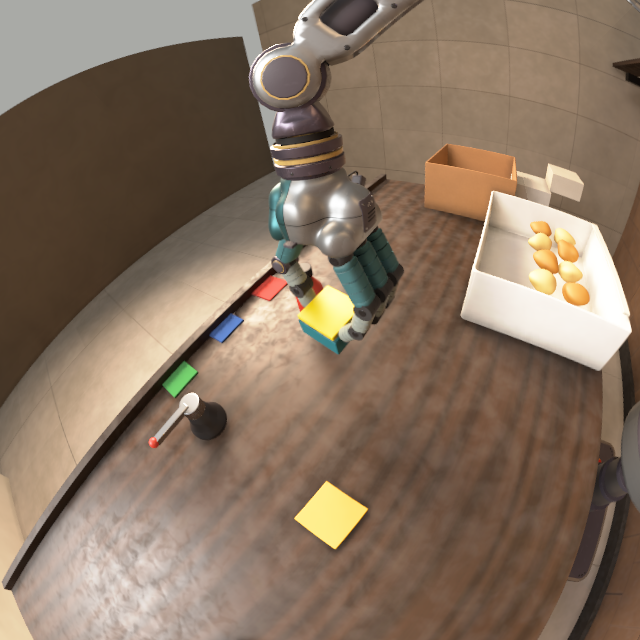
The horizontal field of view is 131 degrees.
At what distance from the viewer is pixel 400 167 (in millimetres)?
2474

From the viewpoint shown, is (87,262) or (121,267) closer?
(87,262)

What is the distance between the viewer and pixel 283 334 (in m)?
0.694

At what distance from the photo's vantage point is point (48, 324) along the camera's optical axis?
7.510 feet

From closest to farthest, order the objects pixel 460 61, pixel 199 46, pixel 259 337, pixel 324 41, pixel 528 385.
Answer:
pixel 324 41, pixel 528 385, pixel 259 337, pixel 460 61, pixel 199 46

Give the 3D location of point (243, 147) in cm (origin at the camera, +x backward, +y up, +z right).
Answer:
(-391.9, 286.0, -126.8)

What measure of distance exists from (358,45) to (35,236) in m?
3.718

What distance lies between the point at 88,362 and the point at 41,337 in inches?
50.69

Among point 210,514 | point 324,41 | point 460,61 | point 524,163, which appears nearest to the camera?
point 324,41

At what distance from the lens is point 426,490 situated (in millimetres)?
394

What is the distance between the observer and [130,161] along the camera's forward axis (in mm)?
2563

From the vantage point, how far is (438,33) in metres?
1.266

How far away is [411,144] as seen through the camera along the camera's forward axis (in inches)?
87.62

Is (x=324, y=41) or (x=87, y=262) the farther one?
(x=87, y=262)

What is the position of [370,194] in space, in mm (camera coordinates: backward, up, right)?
(-296, 144, 58)

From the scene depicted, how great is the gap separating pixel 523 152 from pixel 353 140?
170.5 centimetres

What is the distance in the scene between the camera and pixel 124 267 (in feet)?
10.020

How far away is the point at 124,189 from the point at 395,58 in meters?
3.359

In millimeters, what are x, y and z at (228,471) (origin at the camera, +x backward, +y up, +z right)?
(-470, -295, -178)

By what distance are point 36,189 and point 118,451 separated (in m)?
3.364

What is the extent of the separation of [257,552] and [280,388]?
1.124 feet

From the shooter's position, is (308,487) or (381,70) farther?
(381,70)

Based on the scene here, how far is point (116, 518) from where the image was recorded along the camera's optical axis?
1.289ft
